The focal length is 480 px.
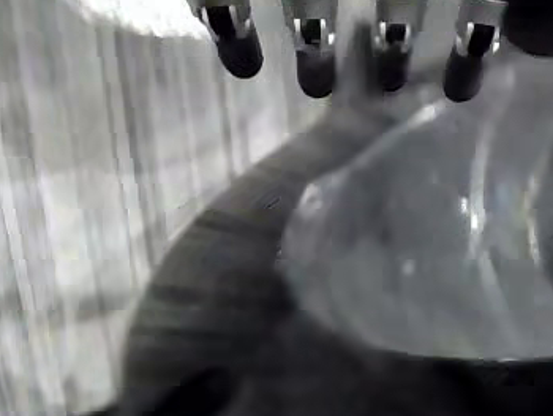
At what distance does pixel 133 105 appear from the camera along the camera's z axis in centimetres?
54.0

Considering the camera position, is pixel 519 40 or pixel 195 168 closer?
pixel 519 40

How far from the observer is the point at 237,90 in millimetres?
583

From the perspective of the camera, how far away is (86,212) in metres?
0.534

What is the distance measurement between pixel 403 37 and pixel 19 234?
47.9 cm

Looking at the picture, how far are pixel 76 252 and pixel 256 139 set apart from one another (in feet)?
0.755

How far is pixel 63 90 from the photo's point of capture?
515mm

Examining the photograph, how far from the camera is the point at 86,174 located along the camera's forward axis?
0.530m

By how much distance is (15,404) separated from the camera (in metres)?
0.528

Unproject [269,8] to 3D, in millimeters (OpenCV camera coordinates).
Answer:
(-7, -242, 589)

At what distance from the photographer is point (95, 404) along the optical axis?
0.554 metres

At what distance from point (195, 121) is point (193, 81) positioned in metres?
0.044

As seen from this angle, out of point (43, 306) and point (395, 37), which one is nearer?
point (395, 37)

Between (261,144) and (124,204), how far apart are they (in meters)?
0.170

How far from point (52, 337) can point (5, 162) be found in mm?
182

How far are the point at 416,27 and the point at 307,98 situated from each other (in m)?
0.470

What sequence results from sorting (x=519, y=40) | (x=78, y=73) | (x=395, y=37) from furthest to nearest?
(x=78, y=73)
(x=395, y=37)
(x=519, y=40)

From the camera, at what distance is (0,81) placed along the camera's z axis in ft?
1.623

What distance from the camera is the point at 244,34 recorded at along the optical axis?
0.150 meters

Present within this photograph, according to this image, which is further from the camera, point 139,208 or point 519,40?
point 139,208

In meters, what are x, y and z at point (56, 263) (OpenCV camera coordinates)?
(-0.220, 0.057, 0.530)

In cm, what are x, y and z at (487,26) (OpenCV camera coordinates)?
(7.3, -6.3, 15.8)

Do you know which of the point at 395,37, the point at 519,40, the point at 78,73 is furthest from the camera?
the point at 78,73
